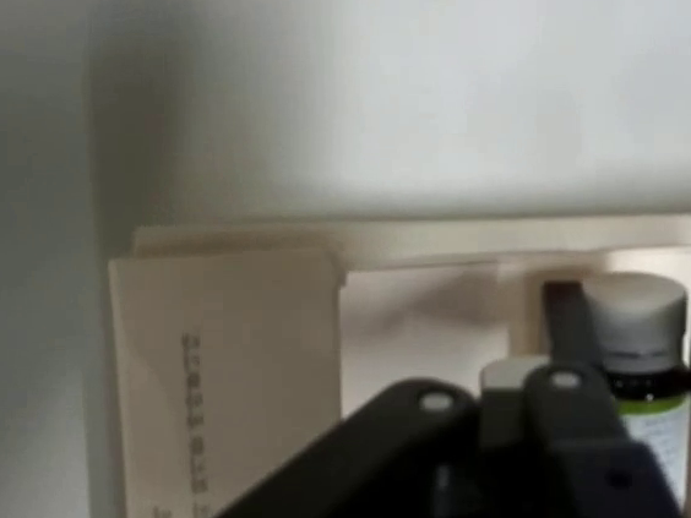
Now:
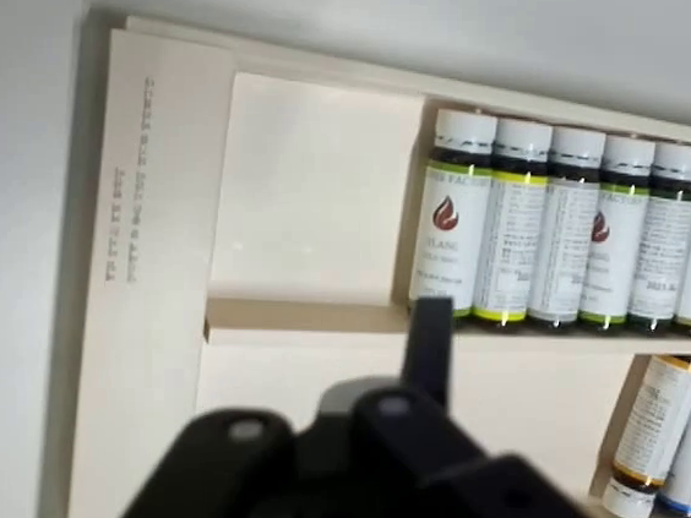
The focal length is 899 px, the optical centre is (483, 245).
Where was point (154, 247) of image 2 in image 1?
out of view
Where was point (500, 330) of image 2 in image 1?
out of view
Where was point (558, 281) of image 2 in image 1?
out of view
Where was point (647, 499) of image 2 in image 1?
out of view
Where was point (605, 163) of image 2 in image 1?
out of view
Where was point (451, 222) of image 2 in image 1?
out of view
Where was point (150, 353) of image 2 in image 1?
out of view
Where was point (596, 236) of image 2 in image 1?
out of view
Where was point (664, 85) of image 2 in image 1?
out of view
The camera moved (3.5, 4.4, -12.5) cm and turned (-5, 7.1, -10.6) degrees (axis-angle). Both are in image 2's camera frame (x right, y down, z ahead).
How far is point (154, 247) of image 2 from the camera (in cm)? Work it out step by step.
Match in image 1: out of view, so can't triangulate
Estimated depth ≈ 29.4 cm
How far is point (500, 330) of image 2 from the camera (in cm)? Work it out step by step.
Match in image 1: out of view, so can't triangulate
Estimated depth ≈ 35.4 cm
